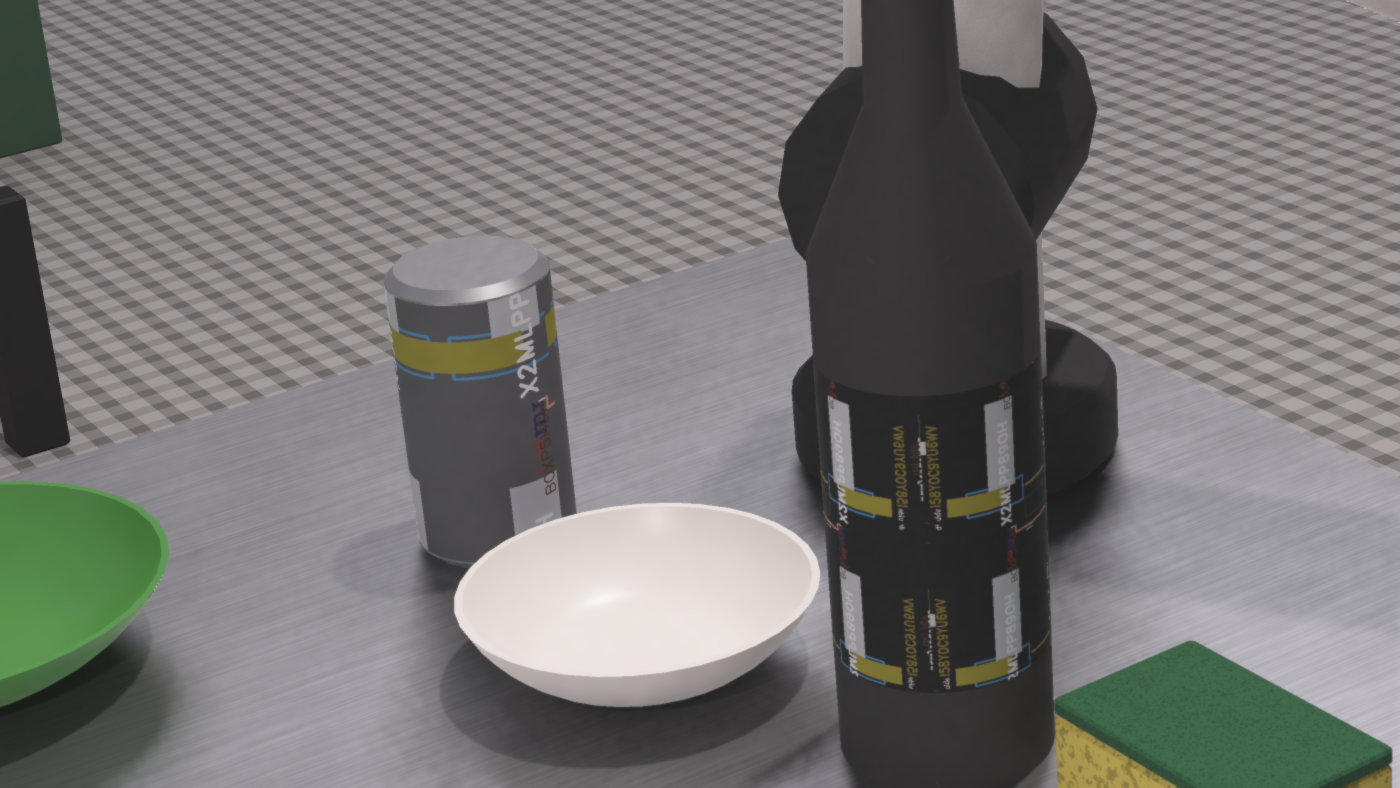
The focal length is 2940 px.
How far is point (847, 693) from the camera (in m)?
1.02
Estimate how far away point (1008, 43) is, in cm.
115.4
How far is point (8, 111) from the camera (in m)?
3.71
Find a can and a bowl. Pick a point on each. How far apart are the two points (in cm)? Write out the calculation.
Can: pixel (479, 393), depth ≈ 115.5 cm
Bowl: pixel (638, 601), depth ≈ 114.3 cm
Offset in the image plane ≈ 10.2 cm
Depth offset = 115.5 − 114.3 = 1.2 cm
Straight-line distance = √(offset in the image plane² + depth offset²) = √(10.2² + 1.2²) = 10.3 cm
